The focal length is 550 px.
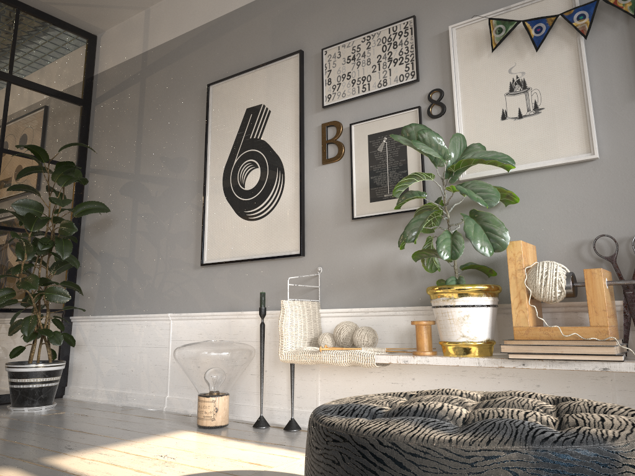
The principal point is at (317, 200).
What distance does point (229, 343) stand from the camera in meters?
2.89

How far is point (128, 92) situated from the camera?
14.3 ft

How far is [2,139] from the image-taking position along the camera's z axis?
402 cm

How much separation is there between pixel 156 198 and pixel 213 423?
1.71m

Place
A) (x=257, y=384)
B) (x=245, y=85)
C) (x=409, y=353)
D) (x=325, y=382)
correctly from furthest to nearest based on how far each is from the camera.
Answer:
(x=245, y=85) → (x=257, y=384) → (x=325, y=382) → (x=409, y=353)

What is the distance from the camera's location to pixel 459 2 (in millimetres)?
2730

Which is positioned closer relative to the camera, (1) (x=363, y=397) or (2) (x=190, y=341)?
(1) (x=363, y=397)

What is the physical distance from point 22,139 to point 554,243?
378 centimetres

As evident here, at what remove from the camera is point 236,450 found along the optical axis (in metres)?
2.32

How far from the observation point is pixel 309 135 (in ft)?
10.4

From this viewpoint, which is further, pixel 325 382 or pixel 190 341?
pixel 190 341

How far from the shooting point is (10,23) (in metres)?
4.20

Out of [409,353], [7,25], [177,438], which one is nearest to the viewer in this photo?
[409,353]

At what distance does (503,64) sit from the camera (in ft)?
8.25

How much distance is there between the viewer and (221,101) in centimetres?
363

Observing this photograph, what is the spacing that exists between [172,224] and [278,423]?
1.54 metres

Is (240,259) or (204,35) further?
(204,35)

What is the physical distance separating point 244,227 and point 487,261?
1.49 meters

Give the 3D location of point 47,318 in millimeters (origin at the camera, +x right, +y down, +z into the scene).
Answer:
(-1834, 800, 3727)

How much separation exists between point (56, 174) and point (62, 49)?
134 cm

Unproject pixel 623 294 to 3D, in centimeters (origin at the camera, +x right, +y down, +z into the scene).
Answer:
(115, 35, 207)

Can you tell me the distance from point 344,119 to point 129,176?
1.94 metres

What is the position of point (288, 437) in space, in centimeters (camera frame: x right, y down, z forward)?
(-14, 112, 258)
